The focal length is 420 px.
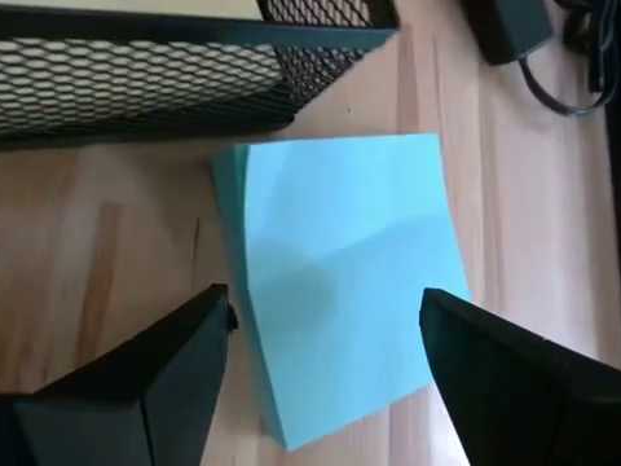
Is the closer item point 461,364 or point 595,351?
point 461,364

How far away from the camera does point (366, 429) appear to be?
0.123m

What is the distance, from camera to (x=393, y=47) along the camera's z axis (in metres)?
0.143

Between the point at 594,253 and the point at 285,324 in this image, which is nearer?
the point at 285,324

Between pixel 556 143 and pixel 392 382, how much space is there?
0.132 m

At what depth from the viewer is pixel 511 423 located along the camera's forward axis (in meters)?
0.071

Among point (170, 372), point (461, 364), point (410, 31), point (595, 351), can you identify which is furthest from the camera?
point (595, 351)

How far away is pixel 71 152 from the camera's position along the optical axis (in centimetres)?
9.1

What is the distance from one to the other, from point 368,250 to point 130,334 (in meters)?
0.070

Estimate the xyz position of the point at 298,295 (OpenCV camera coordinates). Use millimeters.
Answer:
(-3, 17, 113)

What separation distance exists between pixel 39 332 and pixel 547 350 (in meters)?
0.097

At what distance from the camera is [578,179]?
0.632ft

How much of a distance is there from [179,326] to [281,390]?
0.039m

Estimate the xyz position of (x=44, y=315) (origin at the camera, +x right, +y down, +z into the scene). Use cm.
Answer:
(-5.6, 1.7, 8.4)

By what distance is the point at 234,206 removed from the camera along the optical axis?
4.19 inches

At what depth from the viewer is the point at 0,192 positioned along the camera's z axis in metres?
0.082

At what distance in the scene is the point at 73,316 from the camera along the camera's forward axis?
8.7 centimetres
